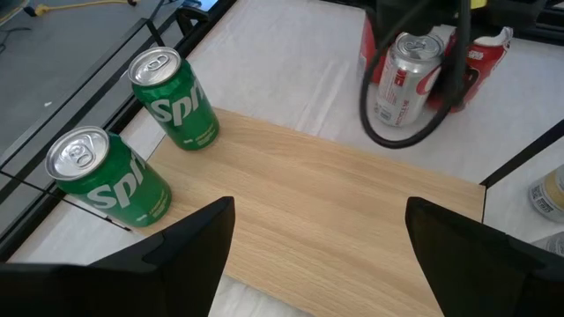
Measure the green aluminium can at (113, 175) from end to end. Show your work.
Actual size: about 12.8 cm
Endpoints: (55, 143), (169, 206)
Size in pixels = sqrt((169 - 55)^2 + (206 - 143)^2) = 130 px
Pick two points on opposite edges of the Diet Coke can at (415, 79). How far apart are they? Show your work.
Actual size: about 6.1 cm
Endpoints: (382, 72), (433, 84)
Size in pixels = sqrt((433 - 382)^2 + (84 - 72)^2) = 52 px
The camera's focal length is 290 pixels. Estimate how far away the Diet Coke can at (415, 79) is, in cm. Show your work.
Depth = focal length * actual size / size in pixels = 290 * 6.1 / 52 = 34.0 cm
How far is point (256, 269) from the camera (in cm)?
30.0
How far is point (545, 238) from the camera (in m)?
0.308
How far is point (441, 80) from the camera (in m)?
0.393
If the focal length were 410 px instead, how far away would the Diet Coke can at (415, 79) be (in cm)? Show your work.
Depth = focal length * actual size / size in pixels = 410 * 6.1 / 52 = 48.1 cm
